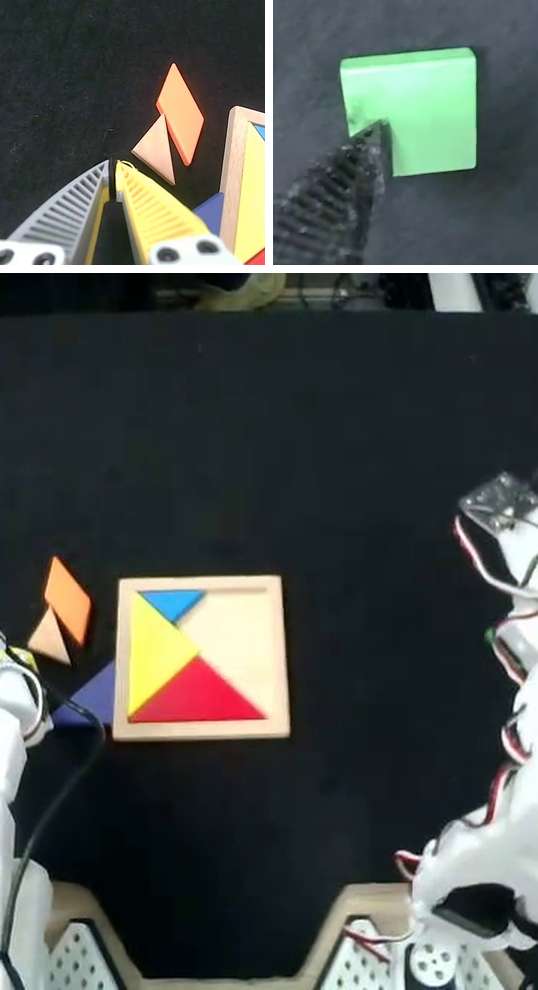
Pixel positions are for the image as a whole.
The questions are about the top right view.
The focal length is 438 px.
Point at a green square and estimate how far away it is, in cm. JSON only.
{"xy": [412, 106], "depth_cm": 11.7}
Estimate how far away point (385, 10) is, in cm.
11.3
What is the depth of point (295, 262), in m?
0.082
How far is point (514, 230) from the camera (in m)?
0.147
